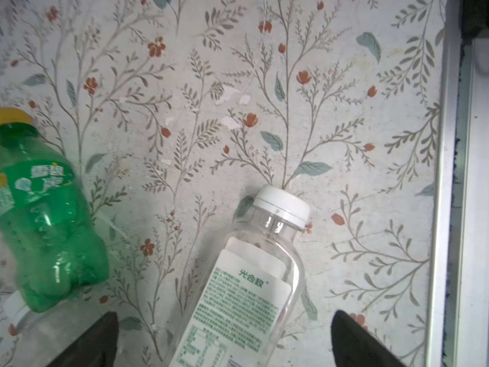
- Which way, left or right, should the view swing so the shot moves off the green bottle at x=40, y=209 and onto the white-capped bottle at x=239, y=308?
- right
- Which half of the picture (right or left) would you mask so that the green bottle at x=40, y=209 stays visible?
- right
